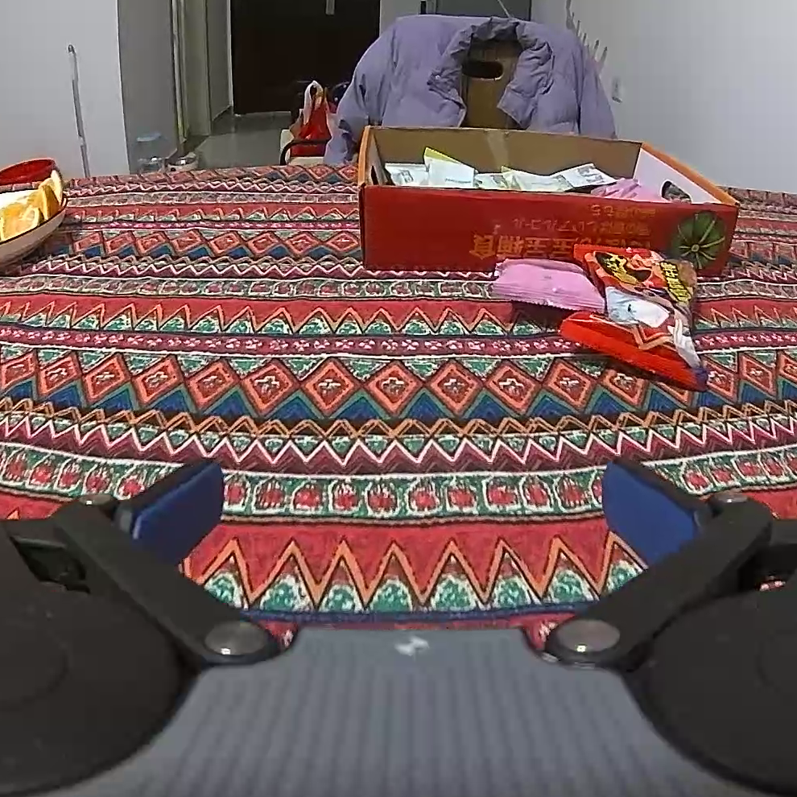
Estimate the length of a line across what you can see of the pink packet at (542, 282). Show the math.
Physical span ≈ 7.2 cm
Opposite edges: (496, 274), (600, 292)
Apparent span = sqrt((600 - 496)^2 + (292 - 274)^2) = 106 px
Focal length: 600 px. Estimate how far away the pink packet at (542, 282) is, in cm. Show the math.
Distance = focal length * physical span / apparent span = 600 * 7.2 / 106 = 40.8 cm
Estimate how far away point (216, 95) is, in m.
4.163
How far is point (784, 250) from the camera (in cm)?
56.4
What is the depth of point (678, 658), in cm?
5.1
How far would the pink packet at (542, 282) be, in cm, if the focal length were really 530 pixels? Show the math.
Distance = focal length * physical span / apparent span = 530 * 7.2 / 106 = 36.0 cm
